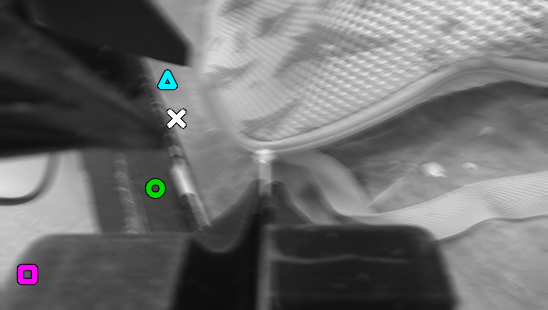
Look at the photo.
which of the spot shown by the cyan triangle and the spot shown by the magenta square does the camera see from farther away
That would be the spot shown by the cyan triangle.
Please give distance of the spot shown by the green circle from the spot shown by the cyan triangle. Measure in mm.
Around 104mm, point to point.
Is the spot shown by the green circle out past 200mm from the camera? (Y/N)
Y
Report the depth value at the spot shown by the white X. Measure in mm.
I'd say 247mm.
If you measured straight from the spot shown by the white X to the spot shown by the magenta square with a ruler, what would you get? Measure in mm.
About 229mm.
